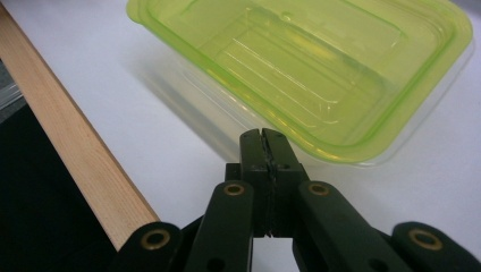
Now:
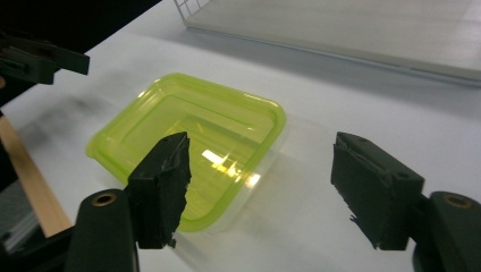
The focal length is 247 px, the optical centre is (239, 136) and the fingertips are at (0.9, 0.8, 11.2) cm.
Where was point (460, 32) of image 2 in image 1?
out of view
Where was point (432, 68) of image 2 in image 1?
out of view
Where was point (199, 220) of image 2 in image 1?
[344, 147]
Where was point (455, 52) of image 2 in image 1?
out of view
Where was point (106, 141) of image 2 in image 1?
[158, 1]
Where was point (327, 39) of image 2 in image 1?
out of view
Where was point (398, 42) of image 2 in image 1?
out of view
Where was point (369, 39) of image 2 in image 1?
out of view
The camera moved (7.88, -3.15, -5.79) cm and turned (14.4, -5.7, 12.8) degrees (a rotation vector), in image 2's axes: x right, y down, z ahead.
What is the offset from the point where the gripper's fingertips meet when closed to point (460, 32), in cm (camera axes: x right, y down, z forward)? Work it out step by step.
In image 1: out of view, so can't triangulate
Depth by eye ~ 22.3 cm
Right of the camera ~ 20.1 cm
Down from the camera ~ -9.5 cm
From the fingertips = (right, down, depth) - fingertips = (20.1, -9.5, 22.3) - (0.9, 0.8, 11.2) = (19.2, -10.3, 11.1) cm
Between the fingers? no
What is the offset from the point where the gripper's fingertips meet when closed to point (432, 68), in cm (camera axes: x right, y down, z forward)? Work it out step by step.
In image 1: out of view, so can't triangulate
Depth by eye ~ 21.3 cm
Right of the camera ~ 16.9 cm
Down from the camera ~ -6.0 cm
From the fingertips = (right, down, depth) - fingertips = (16.9, -6.0, 21.3) - (0.9, 0.8, 11.2) = (16.0, -6.8, 10.1) cm
Between the fingers? no
